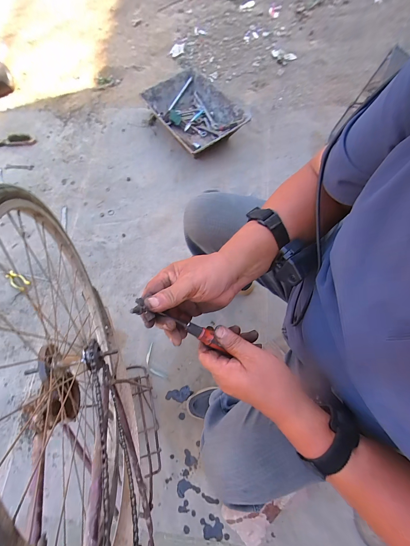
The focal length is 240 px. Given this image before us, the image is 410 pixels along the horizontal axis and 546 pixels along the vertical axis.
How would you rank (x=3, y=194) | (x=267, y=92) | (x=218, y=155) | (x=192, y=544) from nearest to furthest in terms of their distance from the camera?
(x=3, y=194) < (x=192, y=544) < (x=218, y=155) < (x=267, y=92)

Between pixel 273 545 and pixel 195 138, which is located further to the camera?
pixel 195 138

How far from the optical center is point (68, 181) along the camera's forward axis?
1.165 m

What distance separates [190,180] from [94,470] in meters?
1.052

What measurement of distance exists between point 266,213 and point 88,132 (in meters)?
1.322

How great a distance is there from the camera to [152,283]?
0.284m

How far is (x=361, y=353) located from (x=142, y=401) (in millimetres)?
721

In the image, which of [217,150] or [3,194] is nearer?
[3,194]

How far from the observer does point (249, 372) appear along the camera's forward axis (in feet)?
0.834

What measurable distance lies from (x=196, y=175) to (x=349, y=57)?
0.908 m

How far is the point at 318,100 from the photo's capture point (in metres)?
1.230

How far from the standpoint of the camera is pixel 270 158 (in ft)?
3.805

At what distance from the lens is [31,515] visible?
0.273 meters

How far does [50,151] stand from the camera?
123.7 cm

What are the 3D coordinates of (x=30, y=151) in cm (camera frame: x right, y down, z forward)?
(-89.9, -60.2, 124.3)

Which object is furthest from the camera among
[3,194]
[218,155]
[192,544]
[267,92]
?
[267,92]

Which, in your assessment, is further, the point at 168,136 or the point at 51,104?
the point at 51,104

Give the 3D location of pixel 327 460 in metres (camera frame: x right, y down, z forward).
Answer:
(0.128, 0.199, 0.232)

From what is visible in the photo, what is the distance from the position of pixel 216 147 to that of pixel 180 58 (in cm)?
69.0

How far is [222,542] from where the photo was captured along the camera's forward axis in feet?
1.964

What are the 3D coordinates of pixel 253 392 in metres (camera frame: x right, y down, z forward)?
(0.053, 0.136, 0.251)

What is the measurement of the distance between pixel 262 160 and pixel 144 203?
56.6cm

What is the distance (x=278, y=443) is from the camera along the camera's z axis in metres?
0.317
